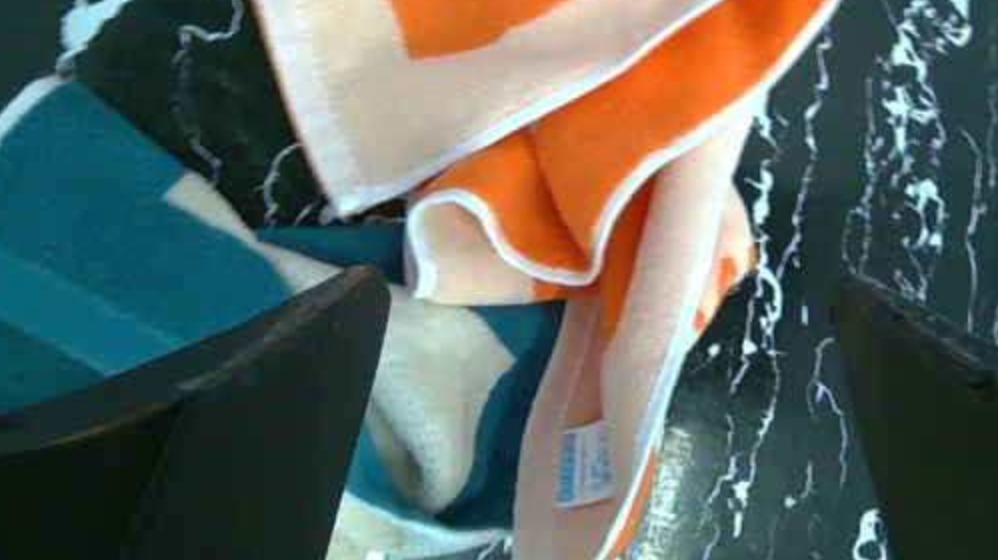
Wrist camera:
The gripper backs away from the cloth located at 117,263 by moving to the right.
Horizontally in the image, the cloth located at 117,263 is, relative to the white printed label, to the left.
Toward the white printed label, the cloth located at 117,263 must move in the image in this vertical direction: down.
